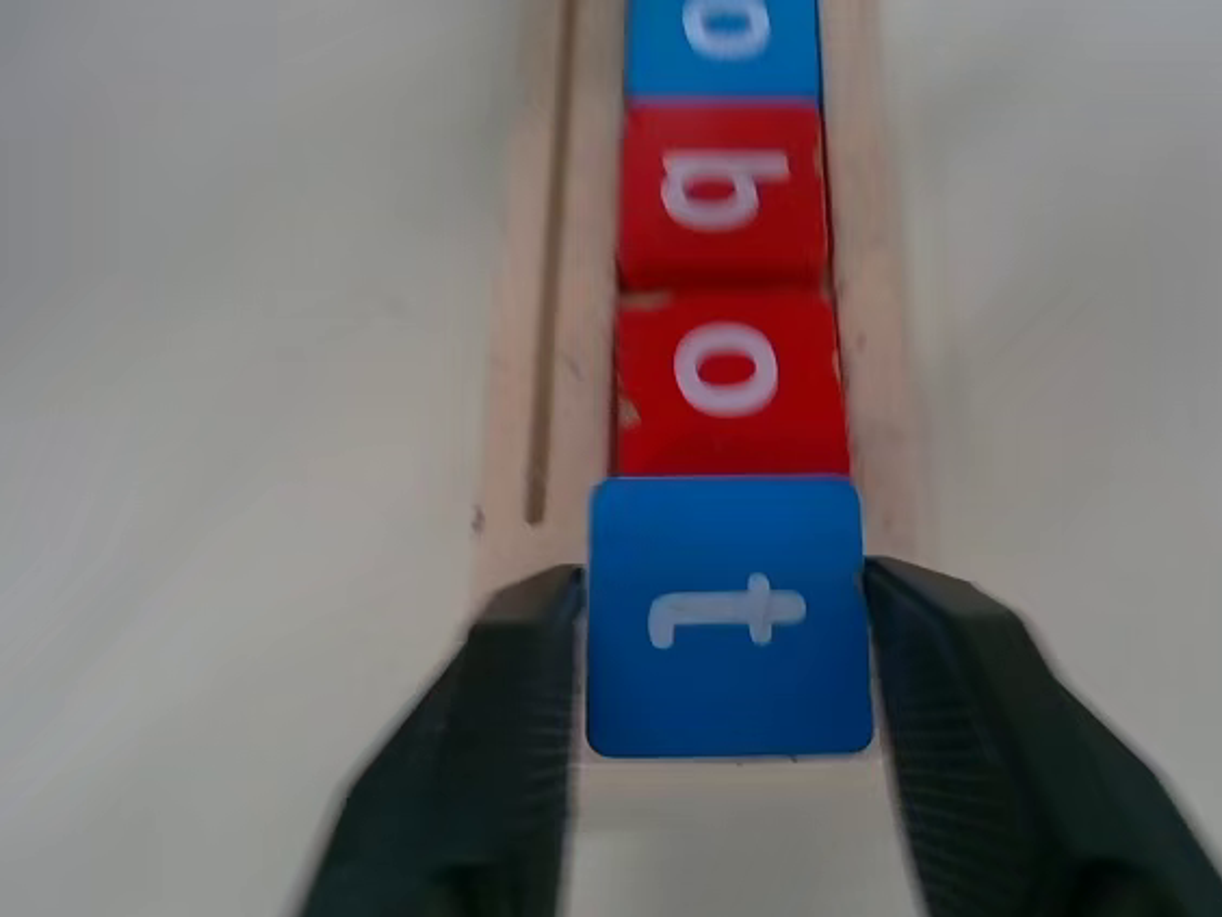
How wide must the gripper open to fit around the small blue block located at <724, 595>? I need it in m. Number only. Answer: 0.03
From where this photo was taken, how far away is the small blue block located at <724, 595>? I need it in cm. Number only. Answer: 10
